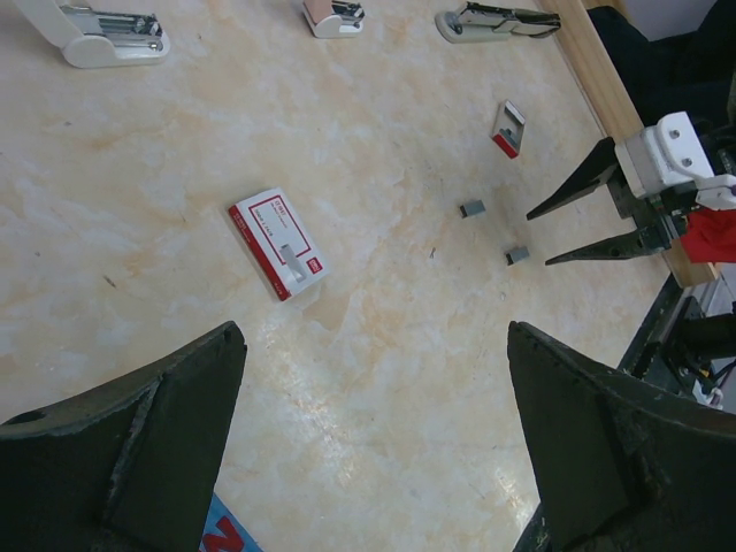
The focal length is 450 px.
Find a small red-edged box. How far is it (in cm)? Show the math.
Location: (284, 250)
Edges: (253, 197), (307, 287)
Apparent size = sqrt((307 - 253)**2 + (287 - 197)**2) = 105 px
Actual size ~ 6.7 cm
Distance from the camera = focal length * actual size / apparent size = 450 * 6.7 / 105 = 28.7 cm
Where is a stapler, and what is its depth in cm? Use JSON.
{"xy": [93, 39], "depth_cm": 24.6}
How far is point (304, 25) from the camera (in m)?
0.378
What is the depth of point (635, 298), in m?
0.624
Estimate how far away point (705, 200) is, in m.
0.338
